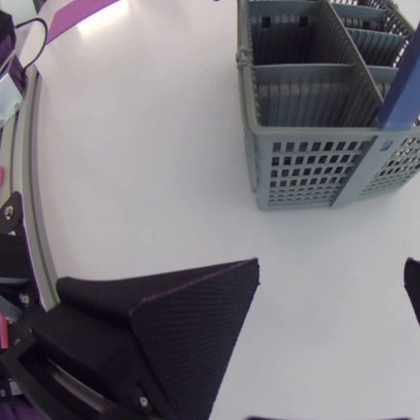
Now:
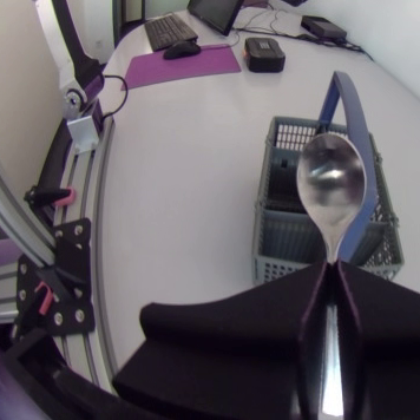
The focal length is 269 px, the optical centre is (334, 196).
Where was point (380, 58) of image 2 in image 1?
out of view
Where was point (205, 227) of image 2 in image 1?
[167, 140]
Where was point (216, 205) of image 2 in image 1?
[176, 110]
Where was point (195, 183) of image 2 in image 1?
[143, 93]
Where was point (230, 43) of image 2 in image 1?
out of view
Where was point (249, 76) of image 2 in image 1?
out of view
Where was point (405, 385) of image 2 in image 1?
on the gripper
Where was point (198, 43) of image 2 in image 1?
out of view
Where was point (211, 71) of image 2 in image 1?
out of view
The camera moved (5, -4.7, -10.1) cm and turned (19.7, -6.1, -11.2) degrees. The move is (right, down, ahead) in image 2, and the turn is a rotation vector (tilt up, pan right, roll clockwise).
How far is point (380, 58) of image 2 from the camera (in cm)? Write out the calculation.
Match in image 1: out of view, so can't triangulate
Depth ≈ 94.8 cm
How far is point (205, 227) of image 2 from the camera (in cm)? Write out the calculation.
Match in image 1: (167, 140)
Lens distortion: too large to triangulate
Depth ≈ 35.5 cm
